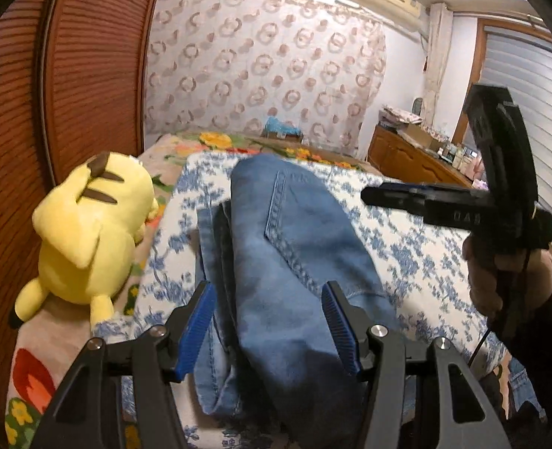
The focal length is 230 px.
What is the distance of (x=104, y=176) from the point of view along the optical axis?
16.18 inches

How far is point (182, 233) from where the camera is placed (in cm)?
25.3

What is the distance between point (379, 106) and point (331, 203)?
2452 millimetres

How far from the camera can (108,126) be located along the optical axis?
68.8 cm

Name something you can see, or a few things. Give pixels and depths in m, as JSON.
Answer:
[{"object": "plush", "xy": [89, 233], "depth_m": 0.306}]

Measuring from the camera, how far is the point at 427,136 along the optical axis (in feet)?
5.132

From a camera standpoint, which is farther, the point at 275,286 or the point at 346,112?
the point at 346,112

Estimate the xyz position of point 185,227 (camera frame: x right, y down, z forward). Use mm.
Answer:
(-108, 4, 261)

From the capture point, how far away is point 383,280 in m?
0.259

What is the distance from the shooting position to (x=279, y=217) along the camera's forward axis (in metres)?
0.197

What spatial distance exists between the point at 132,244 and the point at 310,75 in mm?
2087

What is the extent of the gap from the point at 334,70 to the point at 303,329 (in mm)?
2305

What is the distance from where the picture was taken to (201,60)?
156.5cm

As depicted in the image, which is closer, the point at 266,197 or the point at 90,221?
the point at 266,197

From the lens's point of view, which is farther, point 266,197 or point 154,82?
point 154,82

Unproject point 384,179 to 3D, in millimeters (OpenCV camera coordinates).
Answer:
(291, -120, 557)

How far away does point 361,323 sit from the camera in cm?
8.1

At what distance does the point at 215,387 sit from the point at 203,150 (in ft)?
3.951
